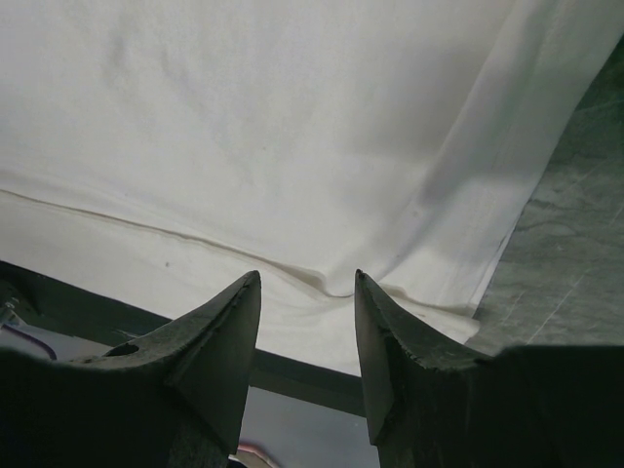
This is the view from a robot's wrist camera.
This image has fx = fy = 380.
Guess how far the spot at pixel (78, 317) is from the lens. Use cm. Digits only.
42.0
Say whether the spot at pixel (293, 217) sits closer to the lens than the spot at pixel (136, 335) does. (Y/N)
Y.
Along the viewing direction, how far away is the spot at pixel (507, 289) (cm)? Digits only.
22.6
Answer this for the image: the spot at pixel (292, 170) closer to the camera than the spot at pixel (270, 375)? (Y/N)
Y.
I'd like to know the distance between the spot at pixel (78, 317) and the spot at pixel (507, 289). Use cm. Digits only.
42.9
What's the distance from my viewpoint to the spot at pixel (180, 132) (cm)? Digits only.
20.1
